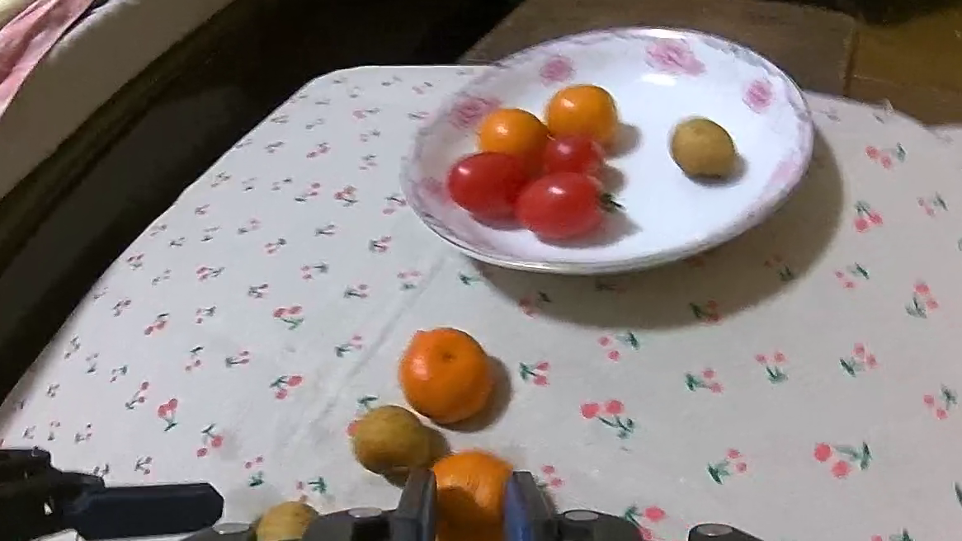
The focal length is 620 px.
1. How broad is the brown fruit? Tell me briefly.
Measured across, the brown fruit comes to 27 mm.
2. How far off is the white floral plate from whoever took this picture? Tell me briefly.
Along the camera's viewing axis, the white floral plate is 194 mm out.
